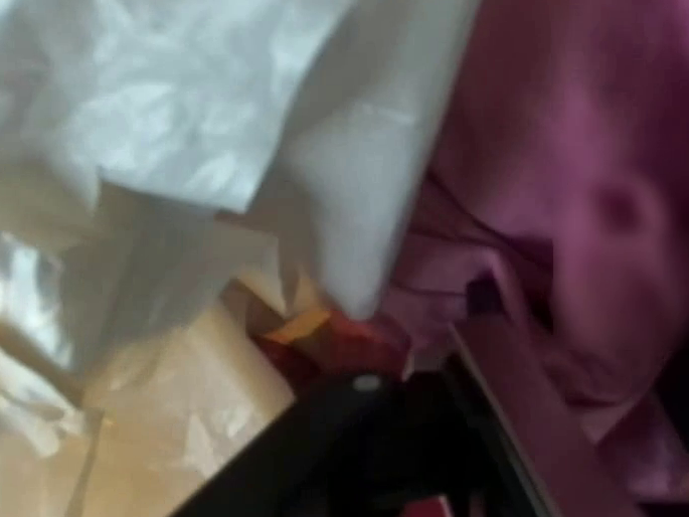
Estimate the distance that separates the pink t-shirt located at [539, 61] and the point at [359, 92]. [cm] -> 3.7 centimeters
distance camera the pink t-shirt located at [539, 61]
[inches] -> 5.3 inches
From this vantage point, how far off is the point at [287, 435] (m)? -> 0.104 meters
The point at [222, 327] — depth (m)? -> 0.164 meters
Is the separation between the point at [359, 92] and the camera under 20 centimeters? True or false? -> true
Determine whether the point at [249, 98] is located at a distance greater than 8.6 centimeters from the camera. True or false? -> true
